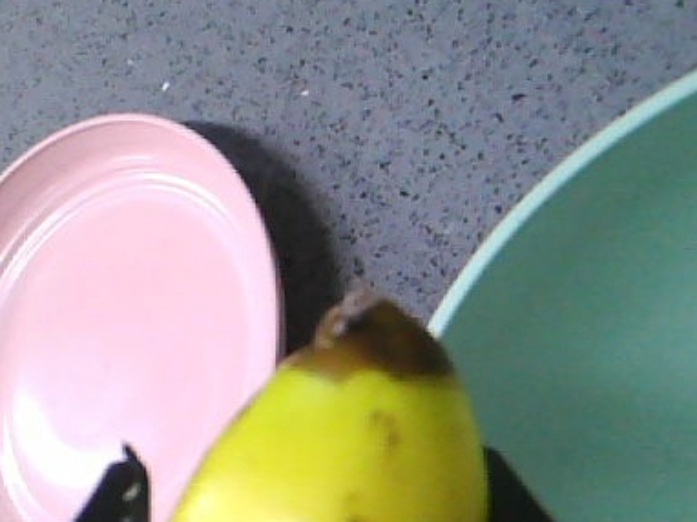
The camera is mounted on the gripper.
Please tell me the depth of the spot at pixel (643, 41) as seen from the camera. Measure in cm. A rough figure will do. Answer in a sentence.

The depth of the spot at pixel (643, 41) is 28 centimeters.

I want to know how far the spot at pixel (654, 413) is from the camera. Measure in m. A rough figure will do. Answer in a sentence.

The z-distance from the camera to the spot at pixel (654, 413) is 0.21 meters.

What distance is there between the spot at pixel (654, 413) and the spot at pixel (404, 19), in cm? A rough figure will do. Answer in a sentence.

As the crow flies, the spot at pixel (654, 413) to the spot at pixel (404, 19) is 17 centimeters.

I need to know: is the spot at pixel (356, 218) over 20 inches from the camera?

no

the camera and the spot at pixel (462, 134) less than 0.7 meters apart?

yes

